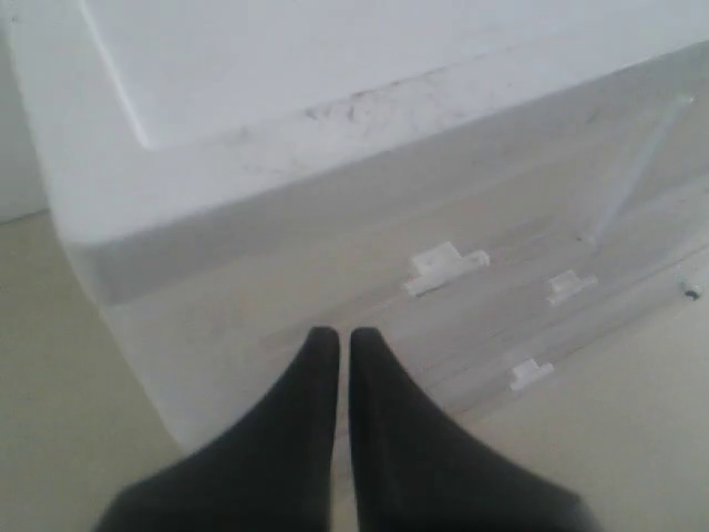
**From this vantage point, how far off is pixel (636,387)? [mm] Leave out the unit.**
338

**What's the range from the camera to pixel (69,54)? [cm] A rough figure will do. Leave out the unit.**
14

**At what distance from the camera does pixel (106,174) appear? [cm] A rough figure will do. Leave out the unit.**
11

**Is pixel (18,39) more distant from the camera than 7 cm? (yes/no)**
yes

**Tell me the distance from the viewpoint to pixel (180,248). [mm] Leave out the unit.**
113

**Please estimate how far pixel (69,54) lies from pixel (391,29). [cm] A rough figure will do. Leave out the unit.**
9

